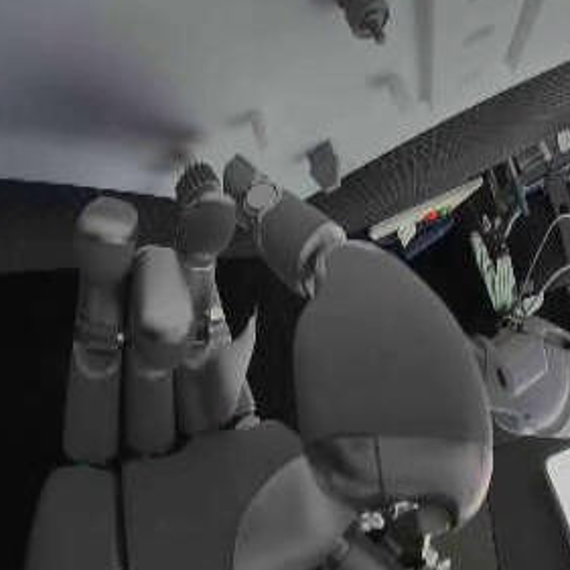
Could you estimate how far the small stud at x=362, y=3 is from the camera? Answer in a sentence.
The picture puts the small stud at x=362, y=3 at a depth of 0.063 m.

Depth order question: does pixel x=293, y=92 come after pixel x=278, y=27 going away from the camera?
yes

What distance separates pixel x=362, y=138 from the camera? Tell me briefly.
The picture puts pixel x=362, y=138 at a depth of 0.184 m.

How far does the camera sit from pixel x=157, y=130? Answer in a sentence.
In this image, the depth of pixel x=157, y=130 is roughly 0.102 m.

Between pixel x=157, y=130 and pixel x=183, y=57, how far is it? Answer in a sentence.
Measured in 3D, the distance from pixel x=183, y=57 to pixel x=157, y=130 is 0.036 m.

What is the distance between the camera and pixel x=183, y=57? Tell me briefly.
From the lens, pixel x=183, y=57 is about 0.074 m away.

